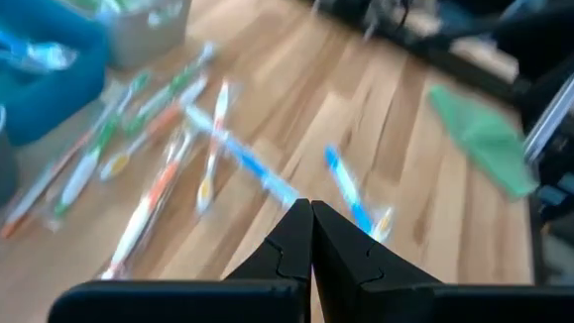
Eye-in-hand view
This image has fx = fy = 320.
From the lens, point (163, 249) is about 10.9 inches away.
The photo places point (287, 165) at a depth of 14.5 inches.
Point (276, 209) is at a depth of 13.1 inches.
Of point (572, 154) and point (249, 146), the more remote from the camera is point (572, 154).
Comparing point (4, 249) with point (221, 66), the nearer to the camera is point (4, 249).
